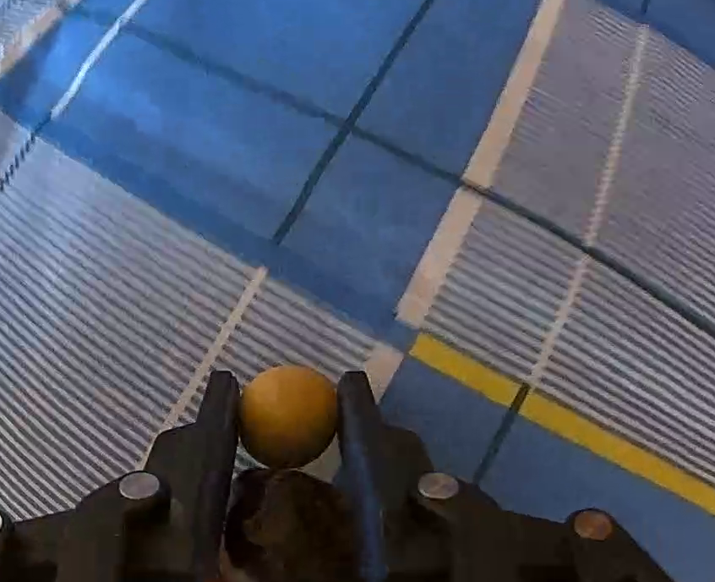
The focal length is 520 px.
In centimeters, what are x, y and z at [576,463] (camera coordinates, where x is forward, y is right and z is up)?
(12.7, 6.0, -4.7)

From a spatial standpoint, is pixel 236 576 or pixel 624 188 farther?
pixel 624 188

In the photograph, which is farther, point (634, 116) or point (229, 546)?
point (634, 116)

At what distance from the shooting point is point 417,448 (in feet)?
0.314

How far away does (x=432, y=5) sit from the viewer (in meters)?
0.163

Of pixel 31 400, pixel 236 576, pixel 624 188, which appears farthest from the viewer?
pixel 624 188

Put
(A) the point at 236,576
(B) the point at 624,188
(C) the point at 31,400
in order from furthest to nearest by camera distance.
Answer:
(B) the point at 624,188 → (C) the point at 31,400 → (A) the point at 236,576

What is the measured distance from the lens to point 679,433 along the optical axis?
0.420ft

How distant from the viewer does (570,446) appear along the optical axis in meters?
0.128

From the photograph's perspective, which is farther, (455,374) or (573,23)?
(573,23)

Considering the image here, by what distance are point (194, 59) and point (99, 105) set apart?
0.036 meters

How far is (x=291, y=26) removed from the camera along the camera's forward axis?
0.521 feet

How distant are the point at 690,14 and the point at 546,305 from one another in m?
0.155

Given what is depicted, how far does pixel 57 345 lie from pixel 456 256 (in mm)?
115

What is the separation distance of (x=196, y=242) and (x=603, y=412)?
0.123 metres

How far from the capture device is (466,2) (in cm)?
16.5

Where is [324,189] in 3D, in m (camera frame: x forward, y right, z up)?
(0.144, -0.009, 0.029)

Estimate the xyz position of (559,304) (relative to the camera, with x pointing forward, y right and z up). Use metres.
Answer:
(0.138, 0.056, -0.004)

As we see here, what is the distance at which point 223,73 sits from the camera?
15.3 cm

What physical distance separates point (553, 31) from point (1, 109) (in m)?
0.204

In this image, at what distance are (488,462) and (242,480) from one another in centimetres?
6.3

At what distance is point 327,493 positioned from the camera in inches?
3.86

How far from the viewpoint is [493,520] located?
7.6cm
